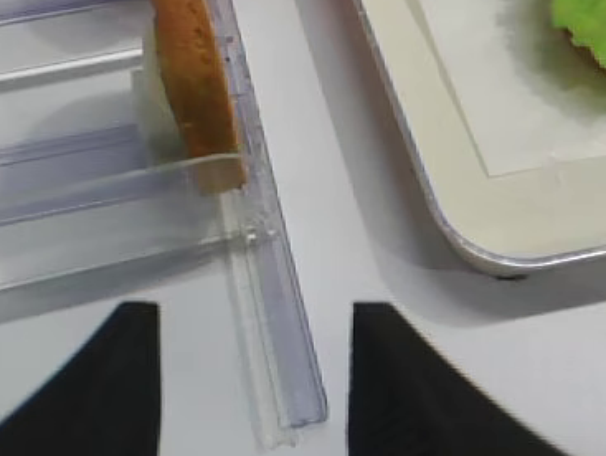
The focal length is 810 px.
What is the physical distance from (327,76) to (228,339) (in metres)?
0.130

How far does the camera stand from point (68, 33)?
376 millimetres

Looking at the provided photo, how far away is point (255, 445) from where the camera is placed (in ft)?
0.918

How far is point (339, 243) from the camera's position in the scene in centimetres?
31.7

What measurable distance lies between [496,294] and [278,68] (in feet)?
0.455

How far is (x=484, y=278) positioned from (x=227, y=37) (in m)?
0.159

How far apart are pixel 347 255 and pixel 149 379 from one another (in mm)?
210

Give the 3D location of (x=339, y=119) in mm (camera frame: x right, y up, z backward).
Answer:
(16, 47, -347)

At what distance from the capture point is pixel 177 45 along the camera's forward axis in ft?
0.821

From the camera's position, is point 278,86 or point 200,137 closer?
point 200,137

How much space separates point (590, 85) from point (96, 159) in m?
0.212

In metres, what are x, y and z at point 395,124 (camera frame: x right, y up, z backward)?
(0.040, 0.044, -0.347)

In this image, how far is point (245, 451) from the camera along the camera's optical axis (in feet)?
0.915

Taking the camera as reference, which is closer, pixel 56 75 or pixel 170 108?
pixel 170 108

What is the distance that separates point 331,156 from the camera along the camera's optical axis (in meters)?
0.338

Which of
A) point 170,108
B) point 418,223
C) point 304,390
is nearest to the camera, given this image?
point 170,108

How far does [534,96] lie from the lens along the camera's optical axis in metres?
0.348

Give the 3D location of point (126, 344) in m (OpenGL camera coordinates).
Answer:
(-0.022, -0.014, -0.100)

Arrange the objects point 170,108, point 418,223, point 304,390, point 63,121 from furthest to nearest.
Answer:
point 63,121, point 418,223, point 304,390, point 170,108

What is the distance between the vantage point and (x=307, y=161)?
33.7 cm

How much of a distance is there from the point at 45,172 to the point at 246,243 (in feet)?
0.308

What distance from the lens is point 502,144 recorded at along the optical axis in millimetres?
337
